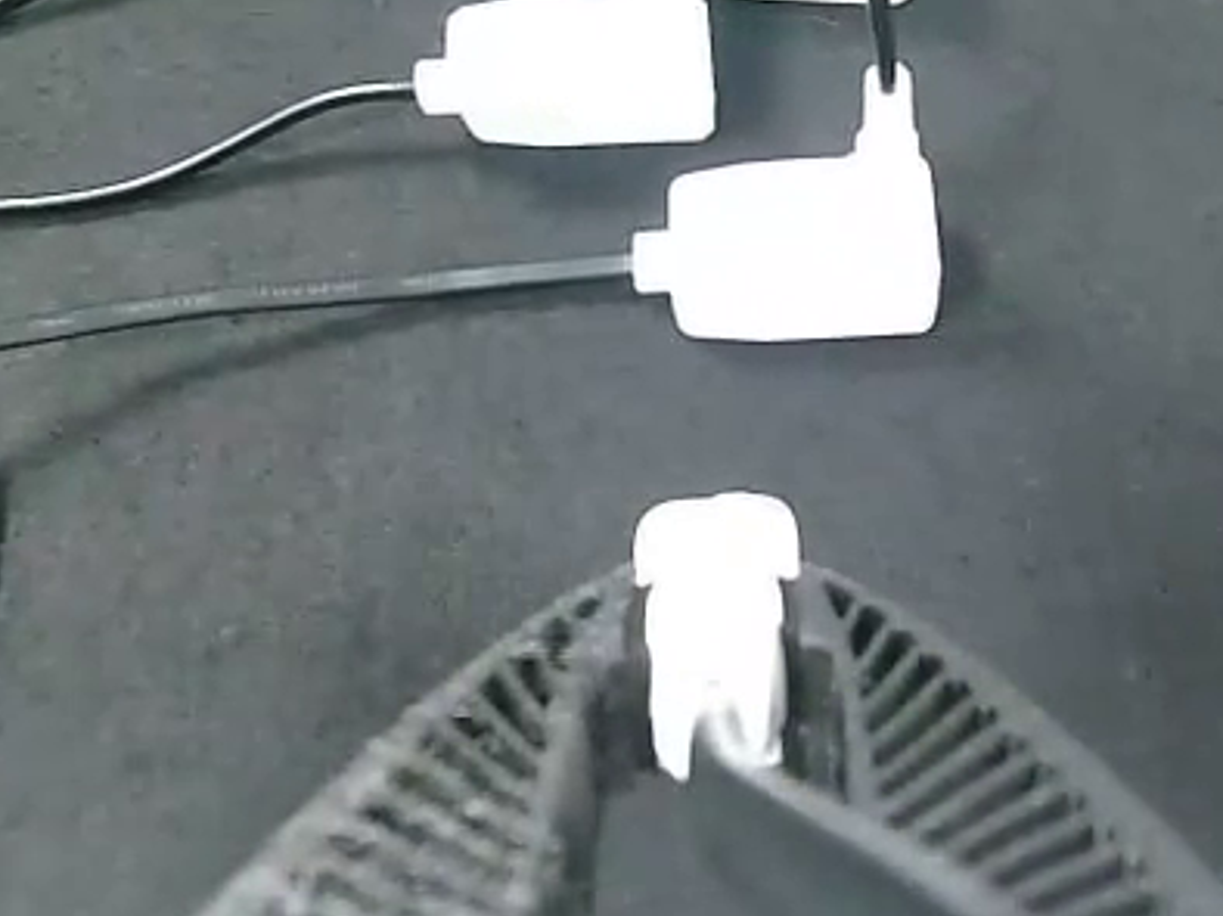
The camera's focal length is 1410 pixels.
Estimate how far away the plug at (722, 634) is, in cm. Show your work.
Physical size ≈ 1.2 cm
Edges: (647, 643), (783, 627)
Size in the image = √((783 − 647)² + (643 − 627)²) = 137 px
Distance = focal length × physical size ÷ size in the image = 1410 × 1.2 ÷ 137 = 12.4 cm
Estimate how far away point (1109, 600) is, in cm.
23.9
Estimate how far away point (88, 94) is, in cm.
27.4
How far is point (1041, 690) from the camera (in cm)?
23.4
